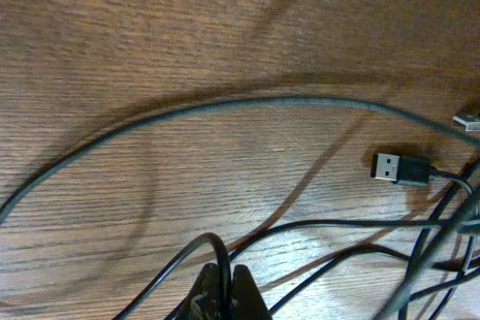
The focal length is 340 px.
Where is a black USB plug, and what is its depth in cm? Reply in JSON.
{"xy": [405, 169], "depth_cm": 16.3}
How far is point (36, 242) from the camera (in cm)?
13.5
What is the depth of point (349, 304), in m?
0.203
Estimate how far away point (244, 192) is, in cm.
15.2
